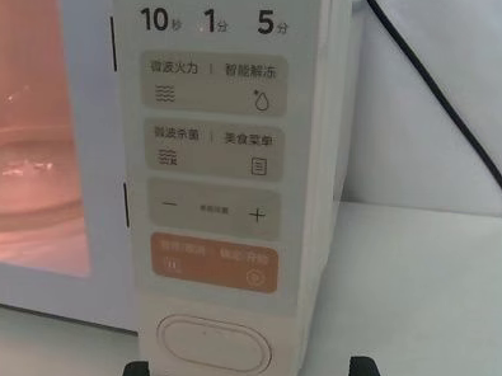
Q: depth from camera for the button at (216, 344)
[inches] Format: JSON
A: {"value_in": 9.7}
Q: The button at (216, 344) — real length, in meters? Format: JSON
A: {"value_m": 0.057}
